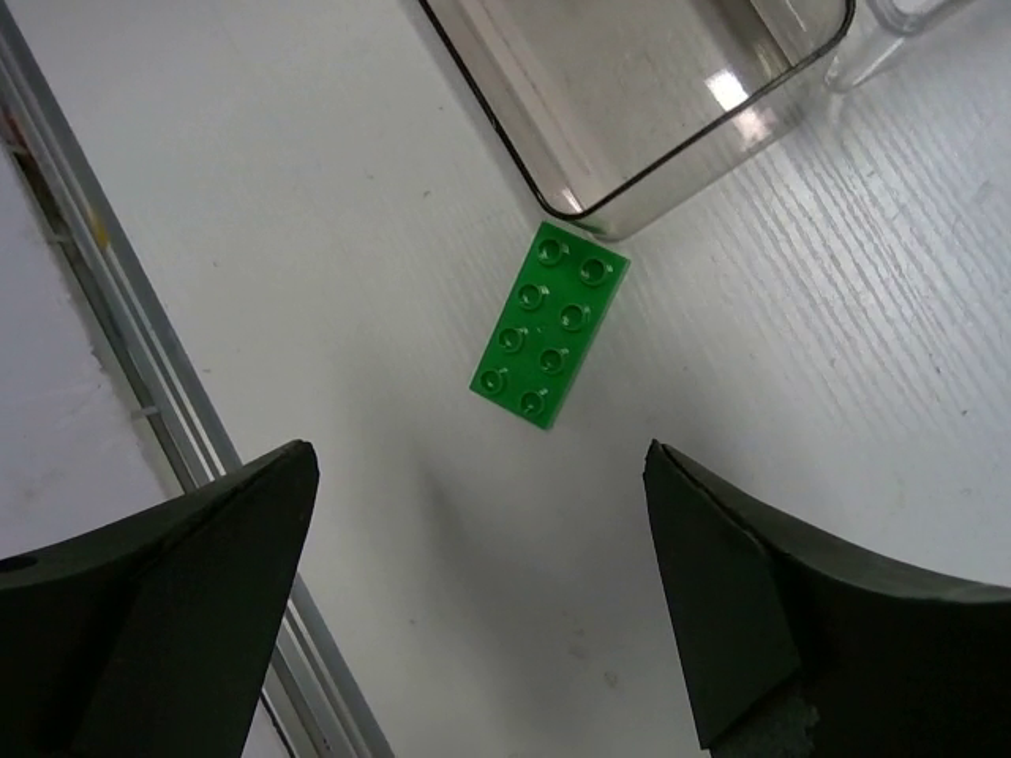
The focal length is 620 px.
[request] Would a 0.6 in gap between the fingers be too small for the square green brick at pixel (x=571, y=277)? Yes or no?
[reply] Yes.
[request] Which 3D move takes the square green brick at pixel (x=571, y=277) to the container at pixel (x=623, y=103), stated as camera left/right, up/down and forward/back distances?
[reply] Right 0.7 in, up 2.2 in, back 0.2 in.
